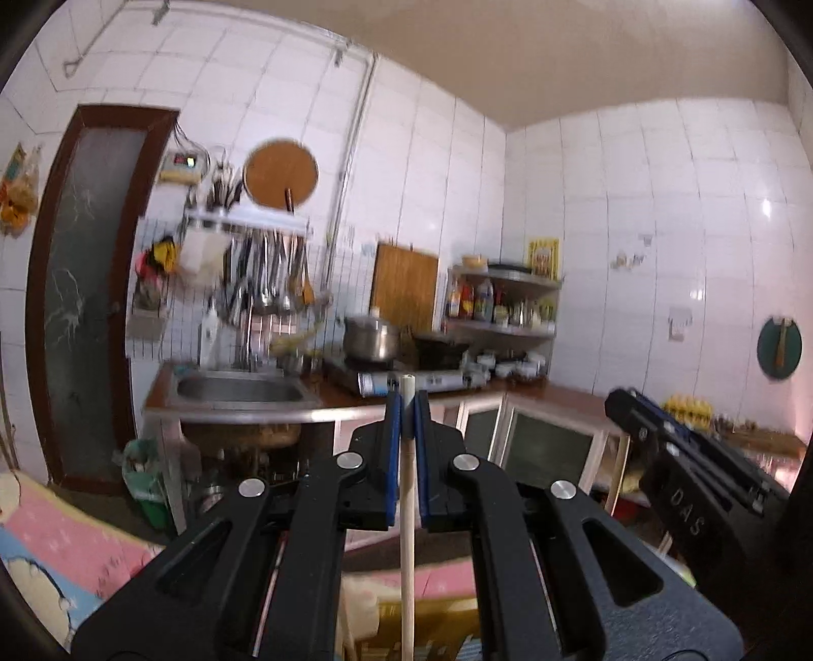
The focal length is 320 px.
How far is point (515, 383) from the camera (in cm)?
174.1
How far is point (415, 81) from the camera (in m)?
1.670
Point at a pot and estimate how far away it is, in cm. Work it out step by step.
Position in the image: (371, 338)
Edges: (343, 339), (399, 339)
Apparent span = 399 − 343 = 56 px
Actual span ≈ 23.0 cm
Depth = focal length × actual span / apparent span = 320 × 23.0 / 56 = 131.4 cm
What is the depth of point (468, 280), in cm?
200.7
